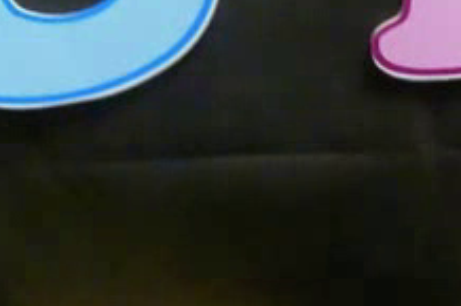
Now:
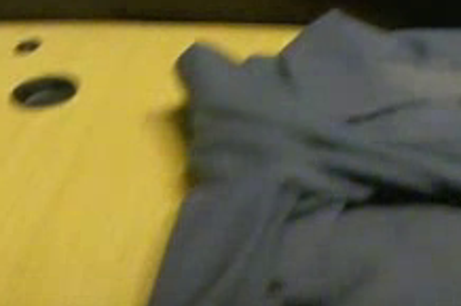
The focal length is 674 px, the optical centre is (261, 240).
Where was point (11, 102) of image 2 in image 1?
out of view
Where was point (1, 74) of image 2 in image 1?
out of view
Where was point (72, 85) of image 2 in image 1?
out of view
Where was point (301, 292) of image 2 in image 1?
out of view
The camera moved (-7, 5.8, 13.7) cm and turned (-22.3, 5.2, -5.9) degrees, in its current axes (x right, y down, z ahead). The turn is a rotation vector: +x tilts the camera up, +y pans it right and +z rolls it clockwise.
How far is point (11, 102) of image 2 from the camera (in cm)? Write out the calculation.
Match in image 1: out of view, so can't triangulate
Depth by eye ≈ 46.9 cm
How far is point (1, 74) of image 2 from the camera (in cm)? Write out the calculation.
Match in image 1: out of view, so can't triangulate
Depth by eye ≈ 50.6 cm
